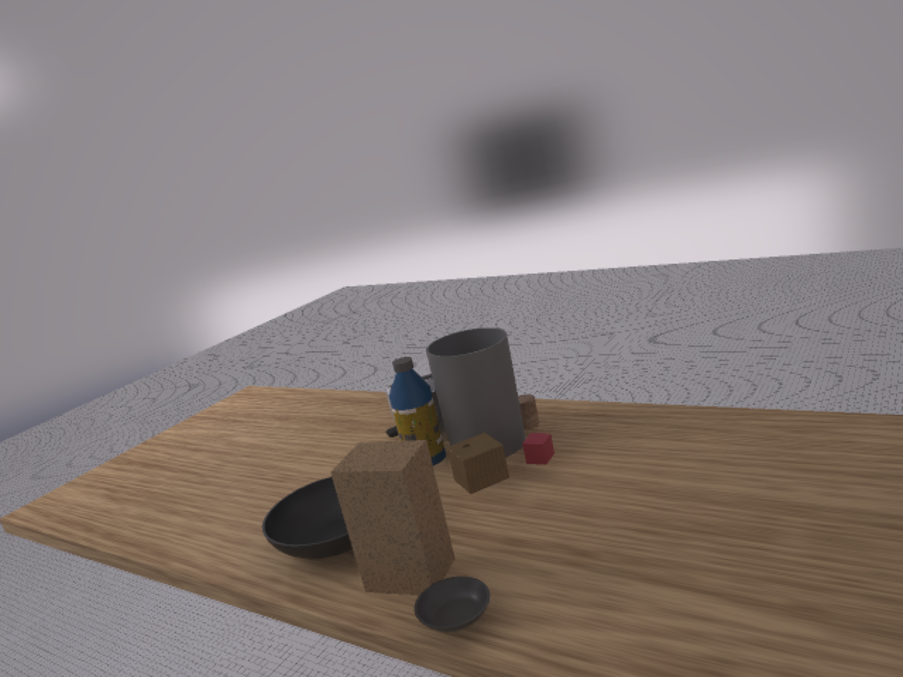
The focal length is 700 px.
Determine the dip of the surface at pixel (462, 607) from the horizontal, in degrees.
1
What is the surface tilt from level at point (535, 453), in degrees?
90
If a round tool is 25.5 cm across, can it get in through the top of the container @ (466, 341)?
no
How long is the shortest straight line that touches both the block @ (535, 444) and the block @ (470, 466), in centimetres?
3.7
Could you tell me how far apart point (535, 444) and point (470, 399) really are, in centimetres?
11.1
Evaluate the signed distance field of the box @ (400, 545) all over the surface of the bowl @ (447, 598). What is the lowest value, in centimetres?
0.5
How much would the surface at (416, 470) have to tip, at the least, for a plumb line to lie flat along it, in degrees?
0
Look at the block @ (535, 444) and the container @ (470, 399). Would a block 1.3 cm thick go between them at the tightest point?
yes
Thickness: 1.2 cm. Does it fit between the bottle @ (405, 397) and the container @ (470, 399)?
no
